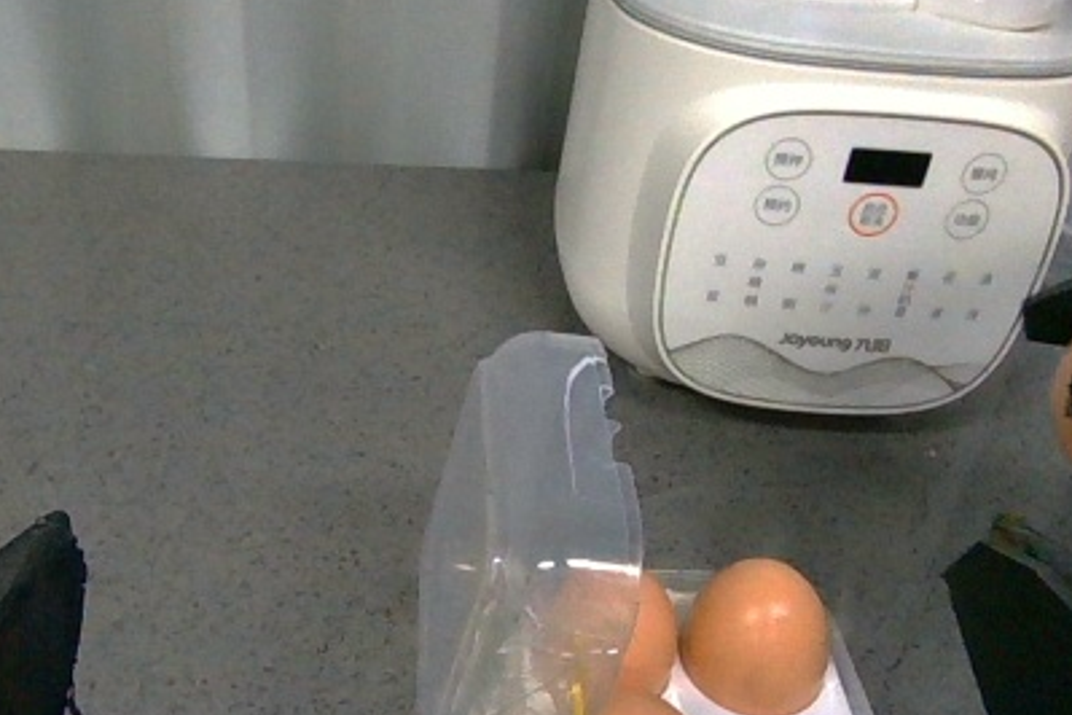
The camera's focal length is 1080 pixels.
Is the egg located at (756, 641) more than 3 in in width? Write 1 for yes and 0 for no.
0
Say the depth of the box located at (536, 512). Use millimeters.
225 mm.
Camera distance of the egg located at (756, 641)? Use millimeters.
312 mm.
